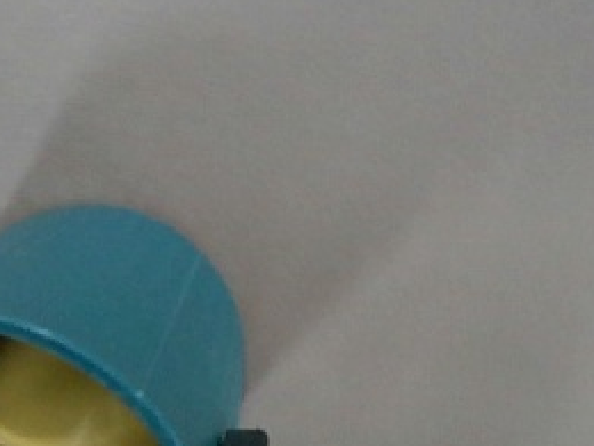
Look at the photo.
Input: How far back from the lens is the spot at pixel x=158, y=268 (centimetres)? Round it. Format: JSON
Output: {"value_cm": 19}
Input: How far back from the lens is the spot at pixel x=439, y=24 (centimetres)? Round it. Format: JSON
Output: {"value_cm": 21}
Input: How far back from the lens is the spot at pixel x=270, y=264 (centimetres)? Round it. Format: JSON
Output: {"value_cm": 22}
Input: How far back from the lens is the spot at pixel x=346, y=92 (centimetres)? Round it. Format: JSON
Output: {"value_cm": 21}
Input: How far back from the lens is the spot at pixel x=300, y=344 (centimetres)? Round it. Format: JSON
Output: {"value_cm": 23}
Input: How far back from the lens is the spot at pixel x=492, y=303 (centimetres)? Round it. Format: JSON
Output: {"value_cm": 23}
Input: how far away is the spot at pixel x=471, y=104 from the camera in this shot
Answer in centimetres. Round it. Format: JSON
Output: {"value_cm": 22}
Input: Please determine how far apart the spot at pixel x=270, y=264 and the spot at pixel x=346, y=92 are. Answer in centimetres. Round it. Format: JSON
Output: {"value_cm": 5}
